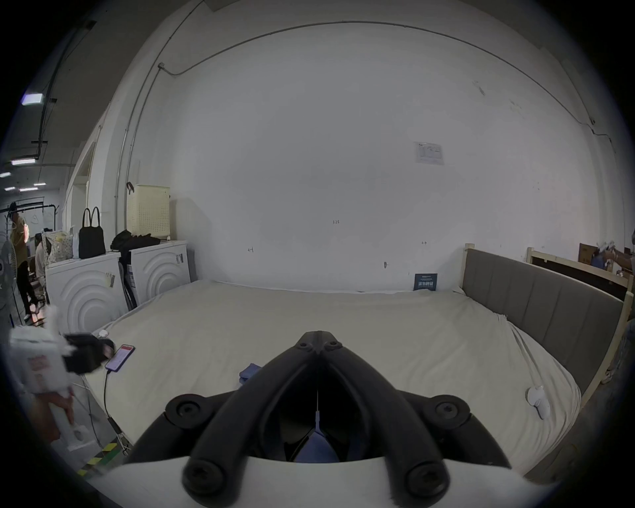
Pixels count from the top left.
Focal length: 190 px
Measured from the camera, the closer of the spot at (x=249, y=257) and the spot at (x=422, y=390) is the spot at (x=422, y=390).
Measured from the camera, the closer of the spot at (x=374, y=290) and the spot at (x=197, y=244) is the spot at (x=374, y=290).
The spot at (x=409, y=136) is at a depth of 1.05 m.
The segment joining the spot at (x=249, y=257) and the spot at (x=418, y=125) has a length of 1.63 m.
